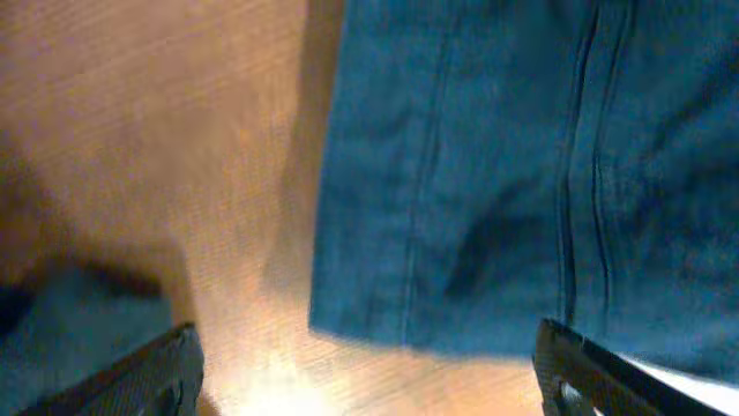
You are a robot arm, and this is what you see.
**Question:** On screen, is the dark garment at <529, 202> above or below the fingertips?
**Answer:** Above.

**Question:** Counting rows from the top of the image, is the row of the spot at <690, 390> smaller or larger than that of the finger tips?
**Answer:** Larger.

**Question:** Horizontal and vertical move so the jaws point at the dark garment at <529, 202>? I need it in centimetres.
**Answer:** Right: 6.5 centimeters, then up: 0.7 centimeters.

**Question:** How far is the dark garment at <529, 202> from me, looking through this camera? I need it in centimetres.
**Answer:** ~15.2 centimeters.

